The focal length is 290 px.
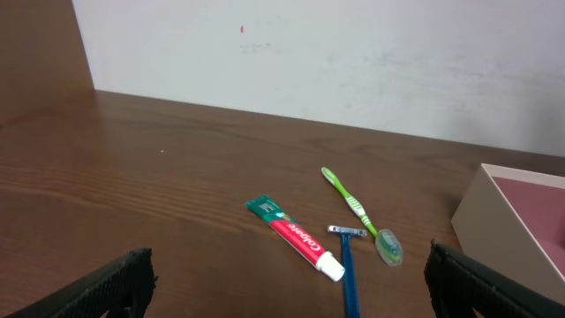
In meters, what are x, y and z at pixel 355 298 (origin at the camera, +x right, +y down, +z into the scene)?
(0.064, 0.126, 0.261)

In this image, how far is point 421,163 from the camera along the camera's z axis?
0.504 meters

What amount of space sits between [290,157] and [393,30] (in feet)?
0.977

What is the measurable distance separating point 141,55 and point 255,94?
26.1 cm

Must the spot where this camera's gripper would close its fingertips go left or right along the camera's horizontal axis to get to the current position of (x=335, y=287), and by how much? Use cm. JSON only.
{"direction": "right", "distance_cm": 4.9}

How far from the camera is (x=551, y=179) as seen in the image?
321mm

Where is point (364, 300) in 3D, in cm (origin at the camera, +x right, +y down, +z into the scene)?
(7.4, 13.2, 26.7)

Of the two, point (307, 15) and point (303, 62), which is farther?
point (303, 62)

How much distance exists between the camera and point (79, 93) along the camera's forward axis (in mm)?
641

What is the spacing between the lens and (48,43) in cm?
55.1

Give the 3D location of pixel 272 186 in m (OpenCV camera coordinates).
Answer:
(-0.018, 0.038, 0.409)

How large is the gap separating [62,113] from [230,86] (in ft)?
1.094

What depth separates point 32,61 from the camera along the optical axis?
0.528 meters

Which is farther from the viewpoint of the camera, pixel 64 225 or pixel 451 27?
pixel 451 27

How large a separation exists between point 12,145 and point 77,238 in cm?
27.6

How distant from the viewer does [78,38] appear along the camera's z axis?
24.18 inches

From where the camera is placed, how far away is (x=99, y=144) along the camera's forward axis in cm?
47.1

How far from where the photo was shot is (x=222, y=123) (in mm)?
578

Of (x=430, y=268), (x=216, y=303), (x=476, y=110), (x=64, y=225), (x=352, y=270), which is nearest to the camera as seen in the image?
(x=430, y=268)

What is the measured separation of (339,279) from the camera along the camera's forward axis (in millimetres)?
285

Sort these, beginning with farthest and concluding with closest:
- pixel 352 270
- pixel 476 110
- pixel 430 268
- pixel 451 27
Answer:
pixel 476 110, pixel 451 27, pixel 352 270, pixel 430 268

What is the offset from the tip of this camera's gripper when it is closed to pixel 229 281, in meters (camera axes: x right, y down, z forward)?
(-0.052, 0.082, 0.177)

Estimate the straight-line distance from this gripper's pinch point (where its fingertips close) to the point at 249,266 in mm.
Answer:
211

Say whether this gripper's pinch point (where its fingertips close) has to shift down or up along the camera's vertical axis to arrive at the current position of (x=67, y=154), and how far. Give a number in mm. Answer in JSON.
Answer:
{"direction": "up", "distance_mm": 42}

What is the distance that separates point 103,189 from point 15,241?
0.331 ft

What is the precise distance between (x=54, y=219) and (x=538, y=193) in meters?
0.547

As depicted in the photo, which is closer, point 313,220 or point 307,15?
point 313,220
